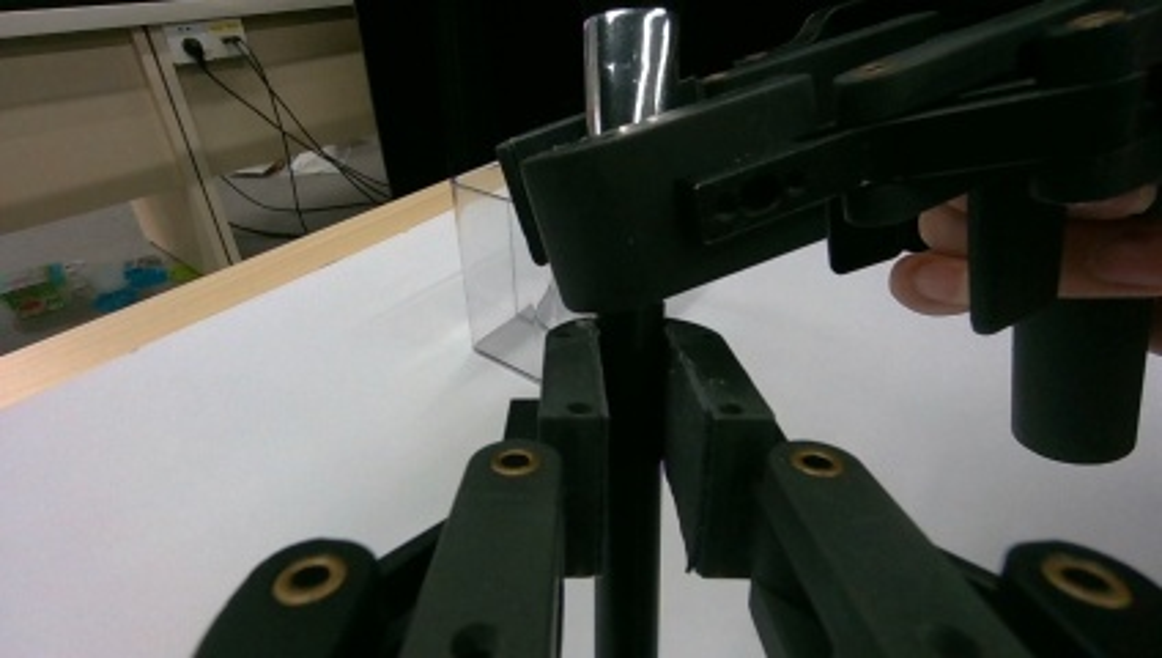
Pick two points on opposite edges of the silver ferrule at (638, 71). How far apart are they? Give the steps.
True size ≈ 1.2 cm
Opposite edges: (585, 71), (675, 71)
Size in pixels = 675 − 585 = 90 px
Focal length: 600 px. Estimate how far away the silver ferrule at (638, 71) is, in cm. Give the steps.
Distance from the camera = focal length × true size / size in pixels = 600 × 1.2 / 90 = 8.0 cm
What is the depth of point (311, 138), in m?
1.586
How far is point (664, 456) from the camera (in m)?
0.093
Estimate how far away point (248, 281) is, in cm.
44.4
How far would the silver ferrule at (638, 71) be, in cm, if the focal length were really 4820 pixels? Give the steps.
Distance from the camera = focal length × true size / size in pixels = 4820 × 1.2 / 90 = 64.3 cm
